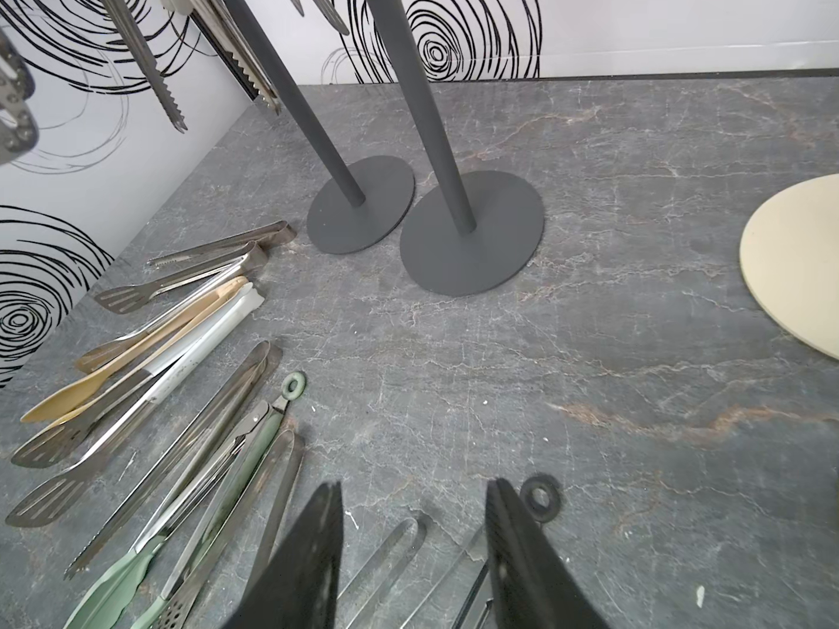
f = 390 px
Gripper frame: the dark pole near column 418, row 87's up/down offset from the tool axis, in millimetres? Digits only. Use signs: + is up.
75
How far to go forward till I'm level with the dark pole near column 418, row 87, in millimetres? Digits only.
227
